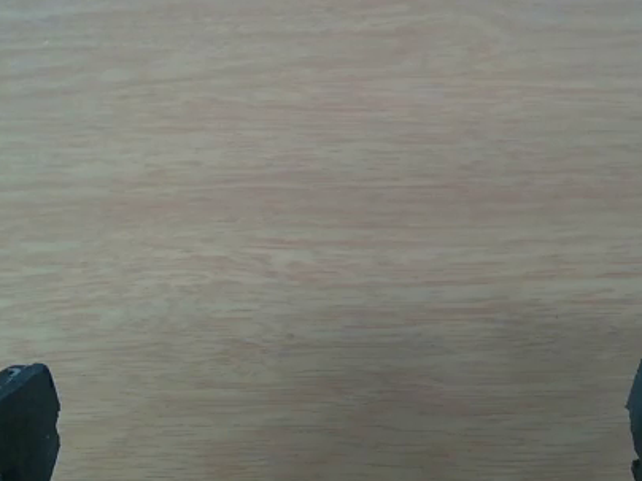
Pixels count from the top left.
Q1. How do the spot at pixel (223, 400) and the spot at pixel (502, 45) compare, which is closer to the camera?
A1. I'd say the spot at pixel (223, 400).

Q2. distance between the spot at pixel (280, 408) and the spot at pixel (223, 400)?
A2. Looks like 1.6 centimetres.

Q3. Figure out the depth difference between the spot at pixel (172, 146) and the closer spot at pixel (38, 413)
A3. Around 13.8 centimetres, I think.

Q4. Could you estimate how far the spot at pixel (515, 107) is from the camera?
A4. The depth is 22.7 centimetres.

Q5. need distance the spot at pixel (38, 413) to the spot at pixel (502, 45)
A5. Somewhere around 22.0 centimetres.

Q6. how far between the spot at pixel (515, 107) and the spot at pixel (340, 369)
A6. Just about 12.0 centimetres.

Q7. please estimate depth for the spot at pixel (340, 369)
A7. Looks like 17.4 centimetres.

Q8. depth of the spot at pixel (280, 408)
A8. Roughly 16.9 centimetres from the viewpoint.

